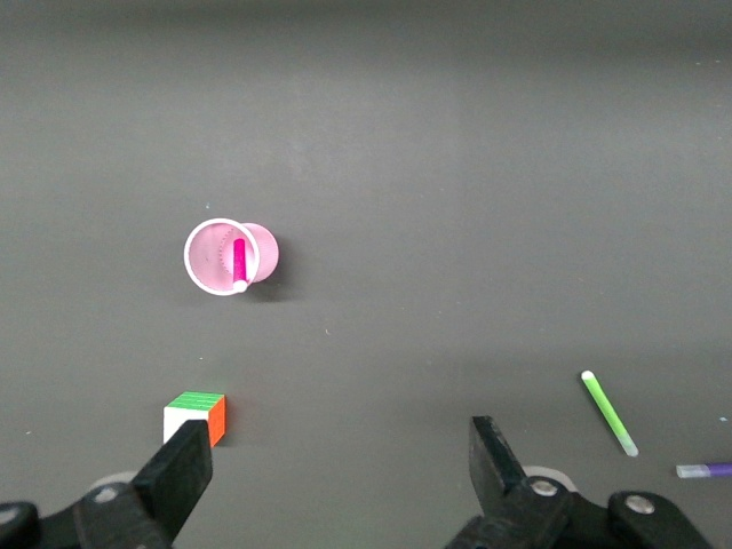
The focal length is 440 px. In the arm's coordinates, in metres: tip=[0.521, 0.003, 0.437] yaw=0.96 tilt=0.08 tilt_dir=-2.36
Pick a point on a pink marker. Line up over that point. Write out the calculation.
Pink marker: at (243, 273)
Going straight down, the gripper lands at: (388, 300)
Gap right in the picture ~ -0.168 m
Gap up in the picture ~ 0.046 m
Picture right, in the arm's axes = (cos(yaw), sin(yaw)) = (cos(0.96), sin(0.96)) = (0.574, 0.819)
Picture up, in the arm's axes = (-sin(yaw), cos(yaw)) = (-0.819, 0.574)
Move = gap right * picture right + gap up * picture up = -0.168 * (0.574, 0.819) + 0.046 * (-0.819, 0.574) = (-0.134, -0.111) m
Target = tip + move = (0.521, 0.003) + (-0.134, -0.111) = (0.387, -0.108) m
Length of the move = sqrt((-0.134)**2 + (-0.111)**2) = 0.174 m
Lined up before moving (within 0.02 m)? 0.174 >= 0.02, so no
